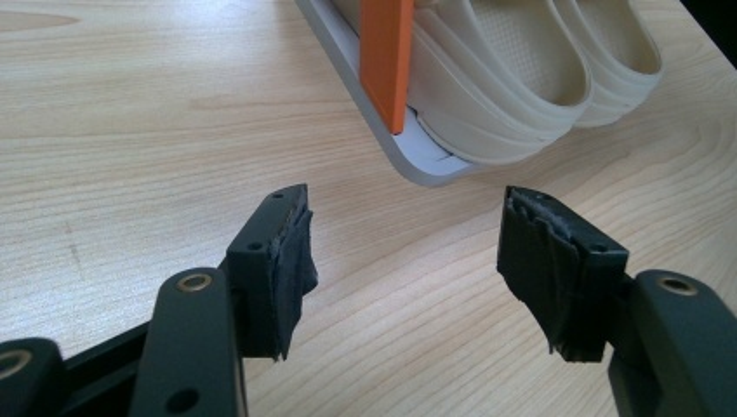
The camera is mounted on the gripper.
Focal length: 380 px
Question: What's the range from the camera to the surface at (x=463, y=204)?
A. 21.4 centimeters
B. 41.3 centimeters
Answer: A

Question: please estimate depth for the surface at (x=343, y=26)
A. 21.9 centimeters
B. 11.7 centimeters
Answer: A

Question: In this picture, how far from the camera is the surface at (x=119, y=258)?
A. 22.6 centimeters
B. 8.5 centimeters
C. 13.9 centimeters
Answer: C

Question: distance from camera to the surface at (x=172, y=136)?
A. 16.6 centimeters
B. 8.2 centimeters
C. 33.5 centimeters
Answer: A

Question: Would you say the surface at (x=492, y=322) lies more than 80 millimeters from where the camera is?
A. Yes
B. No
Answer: A

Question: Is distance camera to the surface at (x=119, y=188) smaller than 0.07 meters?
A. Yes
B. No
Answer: B

